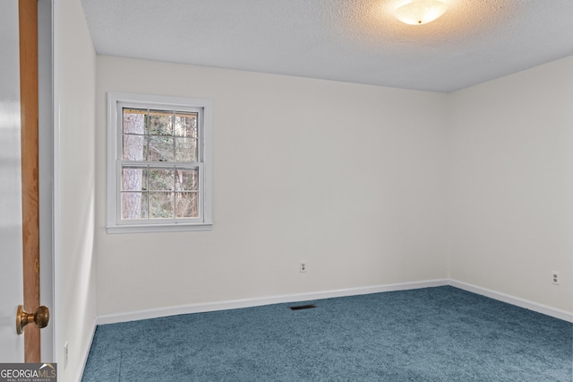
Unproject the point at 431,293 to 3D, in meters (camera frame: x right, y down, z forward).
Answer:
(1.71, 1.21, 4.66)

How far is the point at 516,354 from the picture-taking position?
2959mm

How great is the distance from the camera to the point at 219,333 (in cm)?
337

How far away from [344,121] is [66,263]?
10.9ft

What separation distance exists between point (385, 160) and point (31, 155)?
12.9 ft

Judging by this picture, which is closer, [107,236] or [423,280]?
[107,236]

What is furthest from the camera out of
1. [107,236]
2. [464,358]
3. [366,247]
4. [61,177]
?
[366,247]

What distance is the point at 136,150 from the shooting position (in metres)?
3.85

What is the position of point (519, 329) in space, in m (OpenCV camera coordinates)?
(2.04, 1.21, 3.47)

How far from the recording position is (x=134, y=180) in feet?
12.6

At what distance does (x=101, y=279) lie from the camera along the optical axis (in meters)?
3.65

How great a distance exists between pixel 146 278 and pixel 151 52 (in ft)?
6.89

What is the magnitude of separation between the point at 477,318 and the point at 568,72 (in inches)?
97.3

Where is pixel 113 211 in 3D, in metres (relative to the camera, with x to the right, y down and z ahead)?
(-1.61, 0.19, 3.67)

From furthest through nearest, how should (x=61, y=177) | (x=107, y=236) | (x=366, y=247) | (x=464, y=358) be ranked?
(x=366, y=247) > (x=107, y=236) > (x=464, y=358) > (x=61, y=177)

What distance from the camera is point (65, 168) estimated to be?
6.70 feet

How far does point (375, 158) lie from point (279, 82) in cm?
145

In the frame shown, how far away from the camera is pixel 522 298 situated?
13.6 feet

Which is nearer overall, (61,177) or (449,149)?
(61,177)

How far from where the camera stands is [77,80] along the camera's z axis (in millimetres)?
2424

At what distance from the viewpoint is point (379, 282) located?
4.77 metres

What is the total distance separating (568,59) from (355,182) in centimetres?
234

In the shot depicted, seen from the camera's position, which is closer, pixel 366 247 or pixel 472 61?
pixel 472 61
